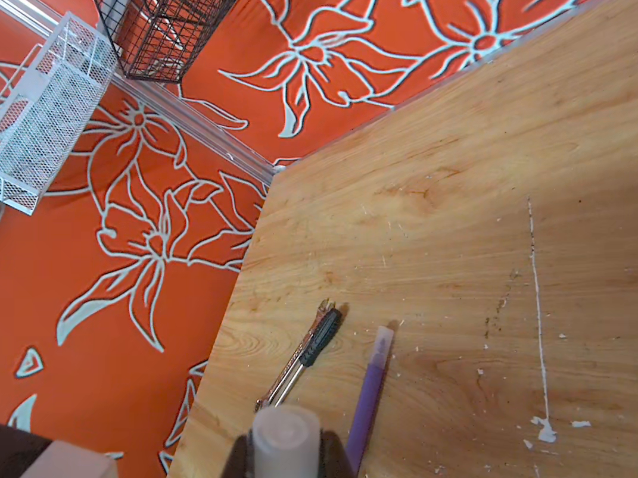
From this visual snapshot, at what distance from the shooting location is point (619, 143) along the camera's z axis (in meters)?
0.320

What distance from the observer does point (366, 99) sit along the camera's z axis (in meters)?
0.632

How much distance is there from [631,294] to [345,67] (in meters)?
0.445

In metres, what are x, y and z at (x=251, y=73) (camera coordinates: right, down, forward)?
(-0.116, -0.259, 0.651)

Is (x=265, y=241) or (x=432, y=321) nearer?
(x=432, y=321)

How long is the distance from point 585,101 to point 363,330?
0.284 meters

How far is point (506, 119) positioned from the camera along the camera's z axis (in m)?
0.415

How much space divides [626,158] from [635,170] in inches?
0.54

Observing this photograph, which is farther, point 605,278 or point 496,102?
point 496,102

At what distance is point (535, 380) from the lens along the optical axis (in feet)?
0.963

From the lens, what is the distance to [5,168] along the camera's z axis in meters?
0.473

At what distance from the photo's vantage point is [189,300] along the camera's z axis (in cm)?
75.3

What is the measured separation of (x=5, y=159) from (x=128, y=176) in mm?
245

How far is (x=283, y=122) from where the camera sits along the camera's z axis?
73.7cm

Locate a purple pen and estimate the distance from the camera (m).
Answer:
[370, 399], 0.384 m

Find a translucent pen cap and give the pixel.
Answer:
(282,473)

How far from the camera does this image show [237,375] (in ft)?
1.999

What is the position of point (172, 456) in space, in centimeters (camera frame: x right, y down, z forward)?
(-26.1, 35.9, 69.8)

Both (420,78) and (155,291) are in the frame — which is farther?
(155,291)
